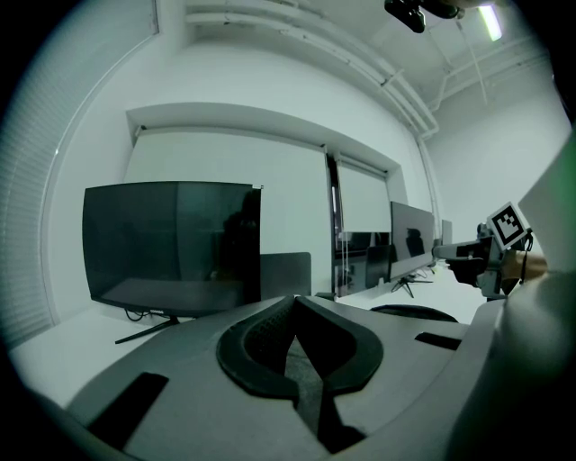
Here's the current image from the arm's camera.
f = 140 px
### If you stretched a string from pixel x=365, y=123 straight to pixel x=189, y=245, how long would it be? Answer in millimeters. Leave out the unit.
1470

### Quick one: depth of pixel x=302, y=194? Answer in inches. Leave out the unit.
31.3

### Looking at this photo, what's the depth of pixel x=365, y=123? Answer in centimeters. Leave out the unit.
91.8

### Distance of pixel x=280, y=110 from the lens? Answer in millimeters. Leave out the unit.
621

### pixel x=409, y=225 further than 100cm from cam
No.

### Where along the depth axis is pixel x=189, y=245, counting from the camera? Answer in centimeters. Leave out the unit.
29.3

